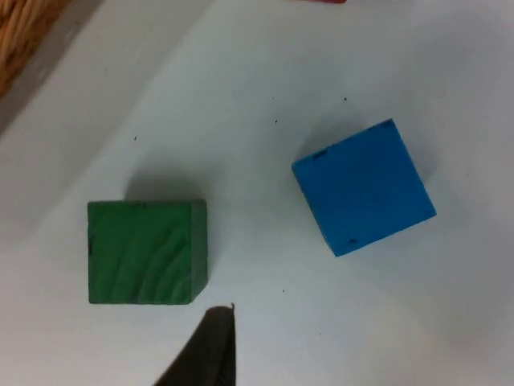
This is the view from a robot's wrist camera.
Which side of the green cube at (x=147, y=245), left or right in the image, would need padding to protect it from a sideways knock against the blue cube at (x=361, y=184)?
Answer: right
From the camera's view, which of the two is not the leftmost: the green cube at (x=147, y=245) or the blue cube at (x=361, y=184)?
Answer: the blue cube
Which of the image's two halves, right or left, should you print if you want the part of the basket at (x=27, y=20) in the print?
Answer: left
